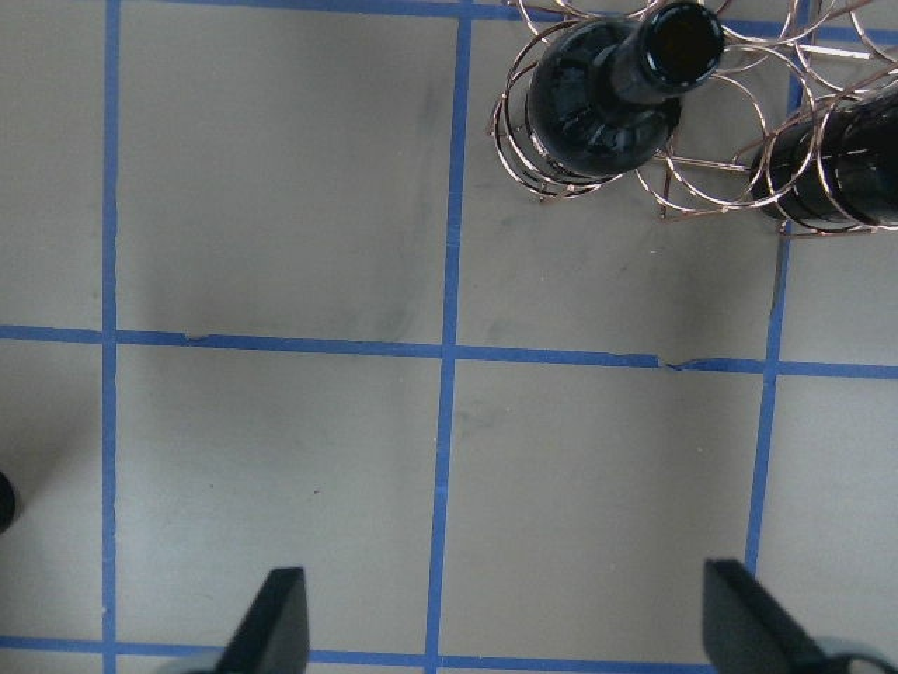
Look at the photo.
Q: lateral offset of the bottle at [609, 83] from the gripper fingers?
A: Right: 5.0 cm.
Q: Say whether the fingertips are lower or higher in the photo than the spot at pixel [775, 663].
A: Higher.
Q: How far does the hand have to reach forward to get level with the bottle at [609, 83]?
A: Approx. 11.0 cm.
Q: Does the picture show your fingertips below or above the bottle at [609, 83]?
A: Below.
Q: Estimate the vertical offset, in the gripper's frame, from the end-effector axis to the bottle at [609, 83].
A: Up: 15.0 cm.
